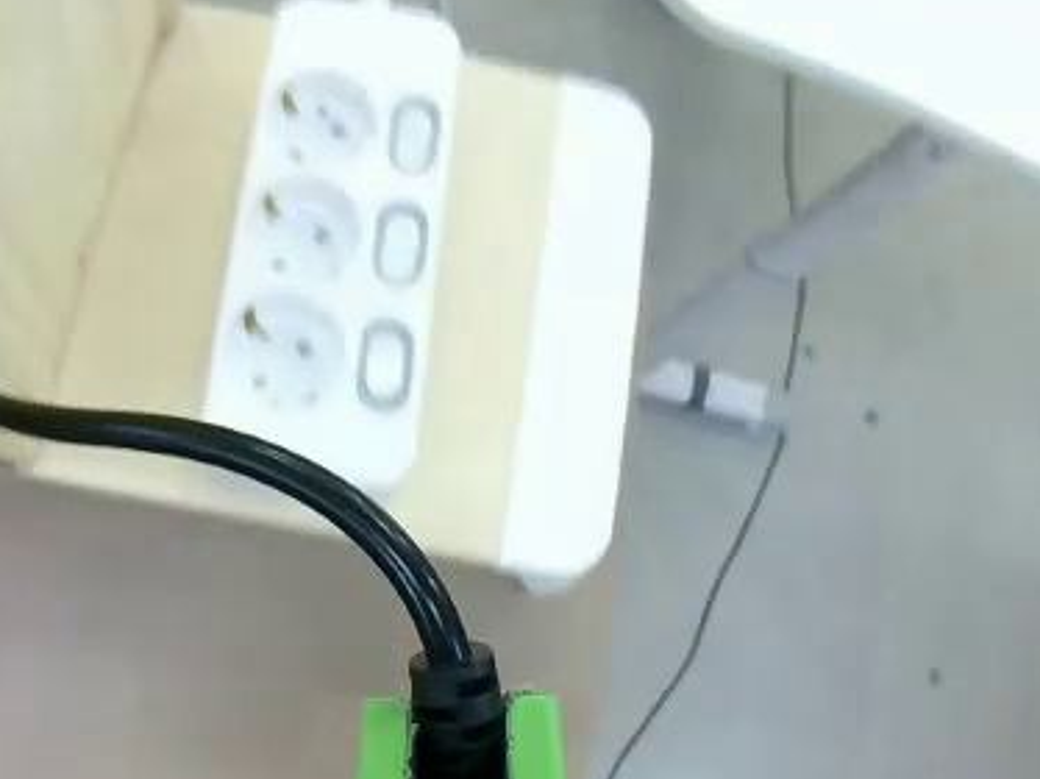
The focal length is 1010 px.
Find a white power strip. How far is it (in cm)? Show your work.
Pixel: (351, 274)
Opposite edges: (239, 207), (441, 230)
Span in pixels = sqrt((441 - 239)^2 + (230 - 207)^2) = 203 px
True span: about 6.7 cm
Depth = focal length * true span / span in pixels = 1010 * 6.7 / 203 = 33.3 cm
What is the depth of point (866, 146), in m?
1.56
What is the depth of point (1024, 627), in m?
1.45
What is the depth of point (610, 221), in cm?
38.3
